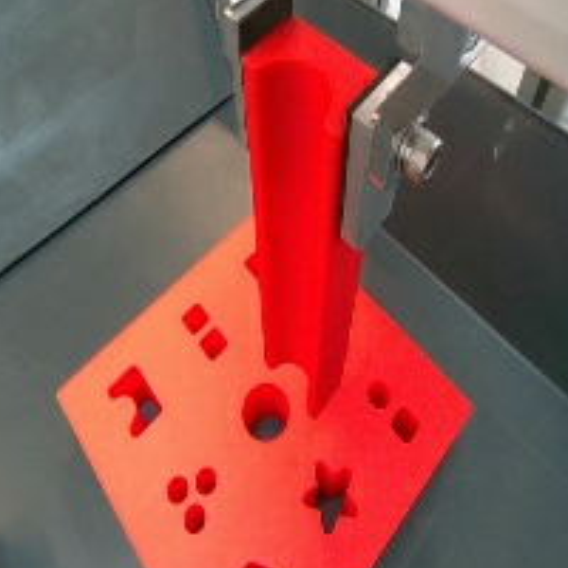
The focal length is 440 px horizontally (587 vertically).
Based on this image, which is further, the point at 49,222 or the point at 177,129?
the point at 177,129

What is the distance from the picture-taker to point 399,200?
0.441 m

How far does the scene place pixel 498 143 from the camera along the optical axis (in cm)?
35.1

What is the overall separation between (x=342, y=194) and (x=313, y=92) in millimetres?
24

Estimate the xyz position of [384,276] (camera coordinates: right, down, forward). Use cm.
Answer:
(10.2, -0.6, 44.7)

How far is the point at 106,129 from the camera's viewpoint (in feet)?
1.627

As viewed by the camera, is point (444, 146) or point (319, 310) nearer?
point (319, 310)

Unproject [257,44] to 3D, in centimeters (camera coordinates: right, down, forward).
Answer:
(-0.8, -5.4, 13.2)

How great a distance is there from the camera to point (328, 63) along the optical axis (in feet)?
0.414

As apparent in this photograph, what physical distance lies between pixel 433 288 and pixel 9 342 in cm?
40.9

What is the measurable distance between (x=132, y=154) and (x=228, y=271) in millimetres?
201

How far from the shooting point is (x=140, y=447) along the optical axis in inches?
12.81

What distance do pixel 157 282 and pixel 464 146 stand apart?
0.303 meters

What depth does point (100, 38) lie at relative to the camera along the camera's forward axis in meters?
0.492

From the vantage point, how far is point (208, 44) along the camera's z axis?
1.822 ft

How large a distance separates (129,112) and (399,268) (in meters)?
0.332

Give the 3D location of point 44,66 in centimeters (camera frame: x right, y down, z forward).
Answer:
(-25.7, -17.5, 46.6)

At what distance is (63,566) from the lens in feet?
1.107

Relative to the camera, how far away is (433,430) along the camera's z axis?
1.077 ft

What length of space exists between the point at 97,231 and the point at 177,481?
24.8 cm

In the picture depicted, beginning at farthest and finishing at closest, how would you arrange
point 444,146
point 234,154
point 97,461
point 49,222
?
point 234,154
point 49,222
point 444,146
point 97,461

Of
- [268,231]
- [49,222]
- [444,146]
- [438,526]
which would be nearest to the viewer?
[268,231]

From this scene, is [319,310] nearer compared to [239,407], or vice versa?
[319,310]
